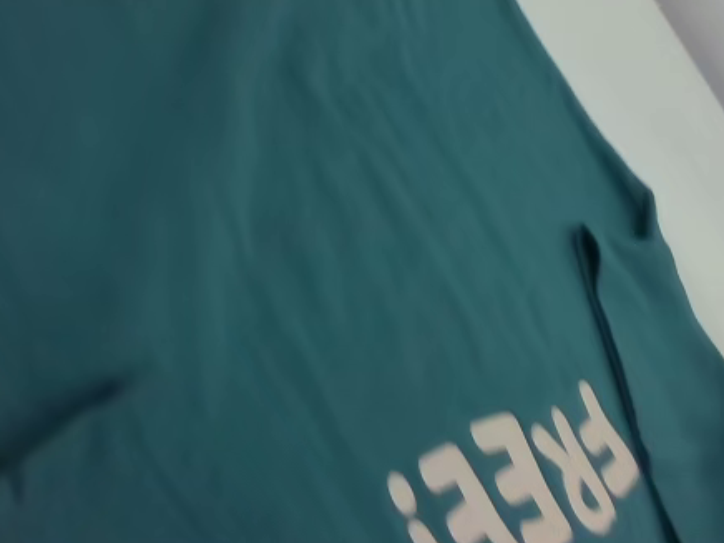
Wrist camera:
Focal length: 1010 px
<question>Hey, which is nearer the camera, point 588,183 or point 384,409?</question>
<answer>point 384,409</answer>
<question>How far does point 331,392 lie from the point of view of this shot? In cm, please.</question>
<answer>33.8</answer>
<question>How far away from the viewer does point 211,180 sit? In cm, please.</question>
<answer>35.4</answer>
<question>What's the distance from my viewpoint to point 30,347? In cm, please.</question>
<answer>25.9</answer>
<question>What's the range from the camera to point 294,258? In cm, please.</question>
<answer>36.4</answer>
